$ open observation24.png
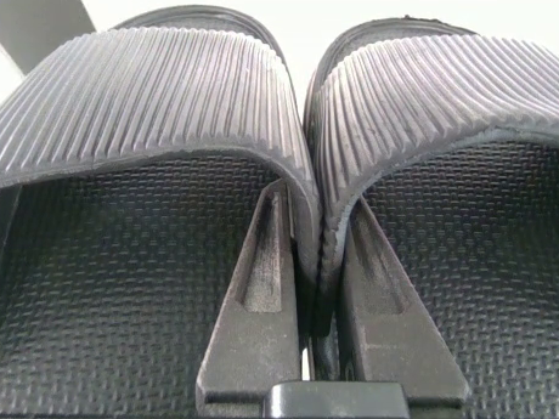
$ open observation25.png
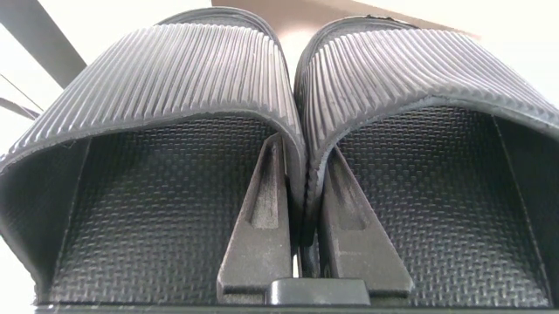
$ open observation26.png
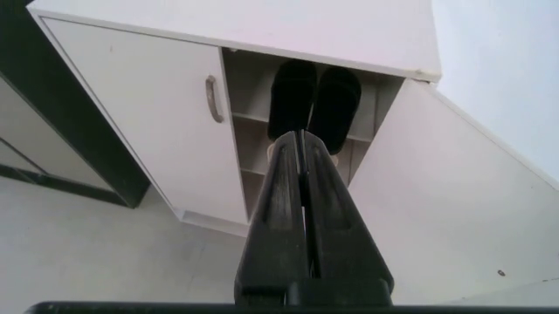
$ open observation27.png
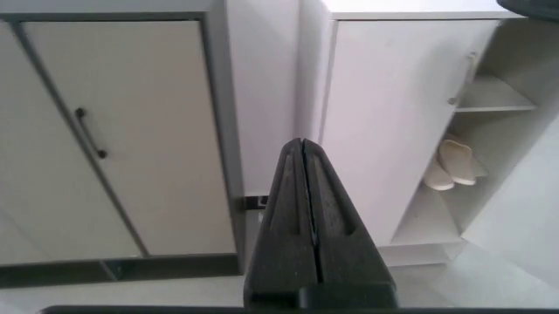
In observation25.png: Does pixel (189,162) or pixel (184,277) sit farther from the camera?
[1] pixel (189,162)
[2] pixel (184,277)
[1] pixel (189,162)
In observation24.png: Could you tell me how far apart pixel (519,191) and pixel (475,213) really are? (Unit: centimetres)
1.8 centimetres
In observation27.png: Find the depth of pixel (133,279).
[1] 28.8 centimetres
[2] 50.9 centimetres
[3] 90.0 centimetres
[3] 90.0 centimetres
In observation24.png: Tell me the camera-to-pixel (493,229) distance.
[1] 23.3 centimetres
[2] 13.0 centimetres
[2] 13.0 centimetres
